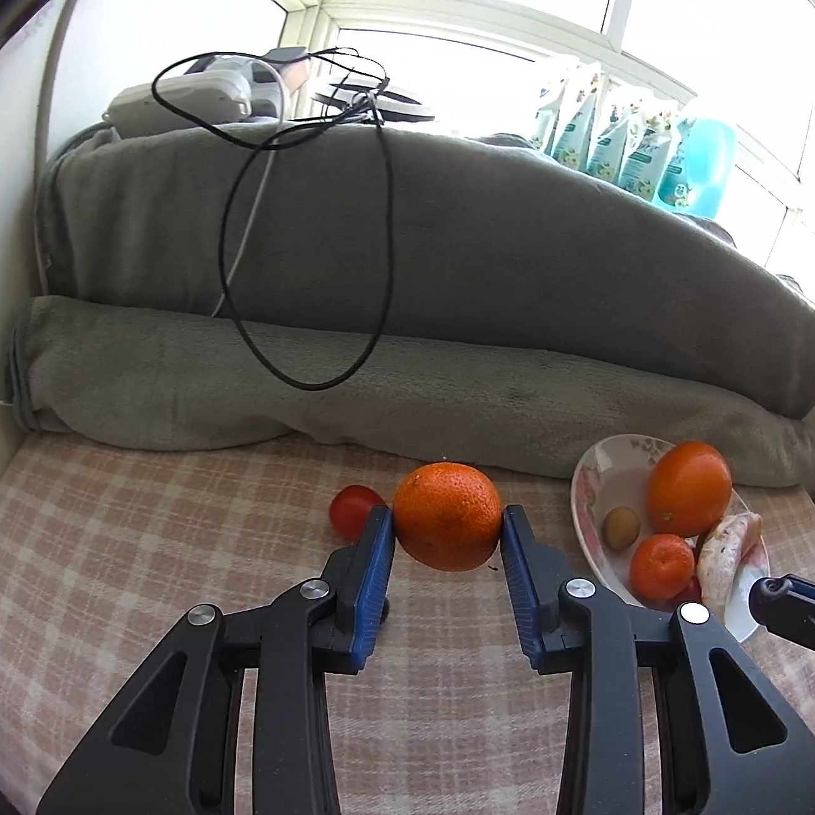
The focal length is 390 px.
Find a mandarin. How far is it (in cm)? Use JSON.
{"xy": [447, 516], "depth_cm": 10.7}
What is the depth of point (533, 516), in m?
0.242
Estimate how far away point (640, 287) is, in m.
0.236
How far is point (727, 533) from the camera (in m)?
0.186
